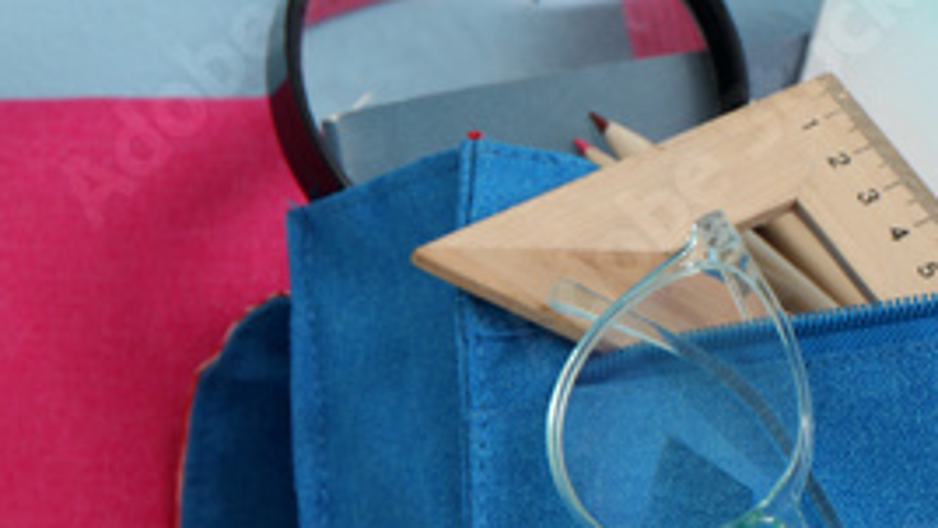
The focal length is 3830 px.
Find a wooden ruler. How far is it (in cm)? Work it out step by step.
Position in the image: (733, 183)
Endpoints: (418, 253), (922, 183)
Apparent size = √((922 − 418)² + (253 − 183)²) = 509 px
True size ≈ 11.1 cm
Depth = focal length × true size ÷ apparent size = 3830 × 11.1 ÷ 509 = 83.5 cm
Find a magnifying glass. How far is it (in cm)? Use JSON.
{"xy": [491, 19], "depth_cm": 93.3}
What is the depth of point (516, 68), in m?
0.933
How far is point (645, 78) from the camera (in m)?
0.929
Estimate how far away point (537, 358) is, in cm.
79.2
